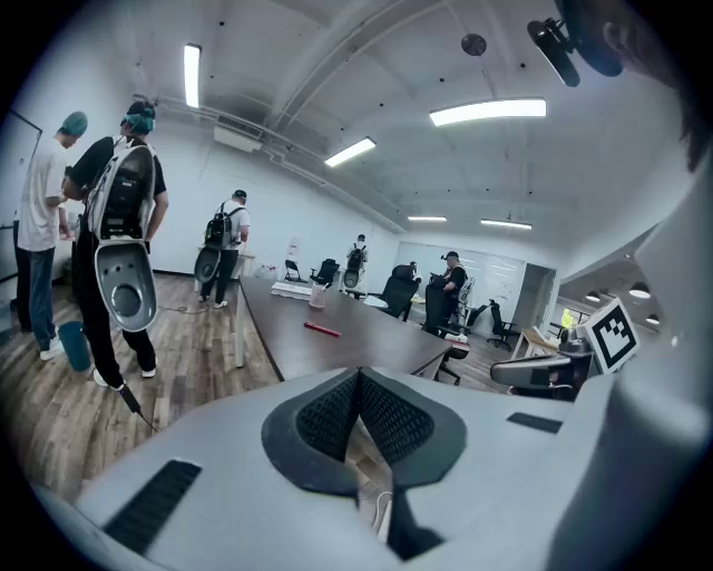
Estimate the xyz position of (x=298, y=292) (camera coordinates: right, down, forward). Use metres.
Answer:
(-0.341, 0.047, 0.929)

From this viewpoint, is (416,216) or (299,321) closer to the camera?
(299,321)

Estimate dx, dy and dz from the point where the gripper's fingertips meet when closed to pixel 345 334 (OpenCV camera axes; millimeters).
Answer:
(-54, 138, 525)

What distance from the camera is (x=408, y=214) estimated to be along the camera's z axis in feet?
17.226

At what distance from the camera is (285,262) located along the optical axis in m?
3.391

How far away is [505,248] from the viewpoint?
4059mm

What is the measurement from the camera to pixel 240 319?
3.778 ft

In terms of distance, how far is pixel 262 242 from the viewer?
11.459ft

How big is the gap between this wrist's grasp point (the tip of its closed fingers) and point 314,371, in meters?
0.316

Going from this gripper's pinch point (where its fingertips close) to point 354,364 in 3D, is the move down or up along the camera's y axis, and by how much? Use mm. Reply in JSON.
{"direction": "down", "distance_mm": 168}

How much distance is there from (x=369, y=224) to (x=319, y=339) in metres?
5.471

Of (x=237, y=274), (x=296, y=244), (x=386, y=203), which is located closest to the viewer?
(x=237, y=274)

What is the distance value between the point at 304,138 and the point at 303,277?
3.395 meters

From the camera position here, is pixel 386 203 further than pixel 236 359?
Yes

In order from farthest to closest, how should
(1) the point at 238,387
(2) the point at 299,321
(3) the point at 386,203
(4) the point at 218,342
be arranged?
(3) the point at 386,203
(4) the point at 218,342
(1) the point at 238,387
(2) the point at 299,321

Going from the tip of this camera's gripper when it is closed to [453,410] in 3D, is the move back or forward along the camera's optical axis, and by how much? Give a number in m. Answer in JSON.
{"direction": "back", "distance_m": 0.054}

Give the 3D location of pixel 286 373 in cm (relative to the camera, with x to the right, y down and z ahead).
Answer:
(-15.5, 19.4, 32.8)

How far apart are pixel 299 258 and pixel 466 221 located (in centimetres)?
542.8

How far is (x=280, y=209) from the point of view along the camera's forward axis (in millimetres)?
3566

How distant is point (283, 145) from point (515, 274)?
21.892 feet

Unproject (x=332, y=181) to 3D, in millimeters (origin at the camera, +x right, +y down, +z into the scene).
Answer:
(-684, -2787, 4106)

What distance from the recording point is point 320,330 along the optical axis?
594mm

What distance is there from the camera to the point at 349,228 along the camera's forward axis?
500.7cm

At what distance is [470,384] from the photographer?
1696 mm

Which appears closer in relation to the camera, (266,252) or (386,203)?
(266,252)

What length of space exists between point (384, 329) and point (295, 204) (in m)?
4.052

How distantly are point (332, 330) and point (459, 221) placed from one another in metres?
6.219
